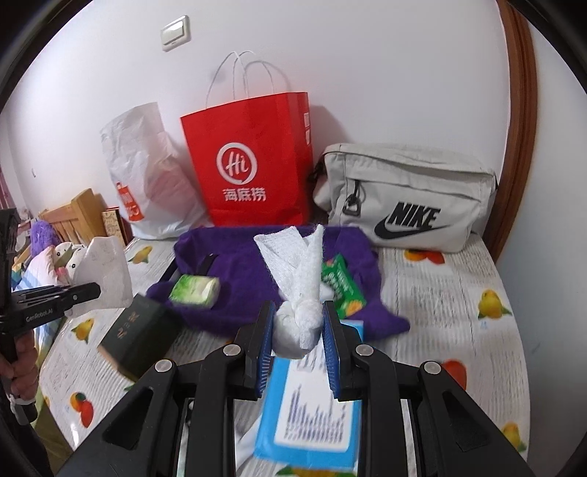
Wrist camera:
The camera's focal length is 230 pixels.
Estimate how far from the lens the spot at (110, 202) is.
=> 717 mm
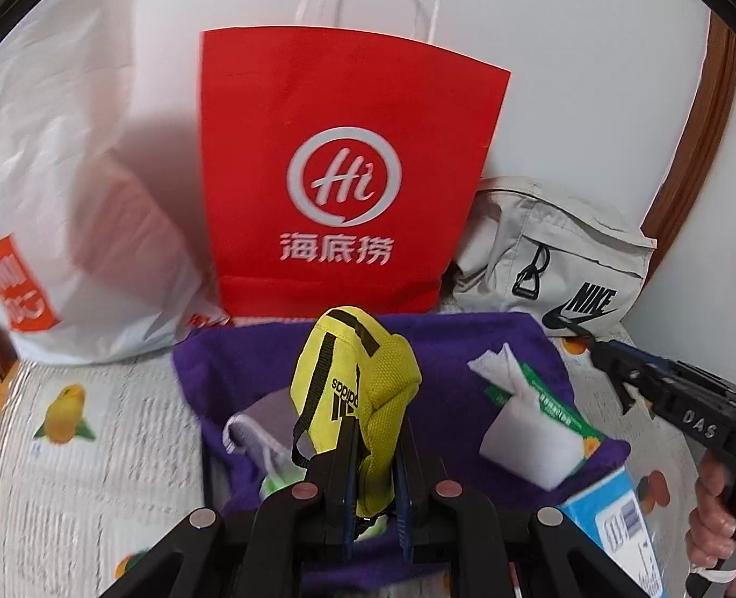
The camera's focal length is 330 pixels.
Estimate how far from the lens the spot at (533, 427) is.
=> 223 mm
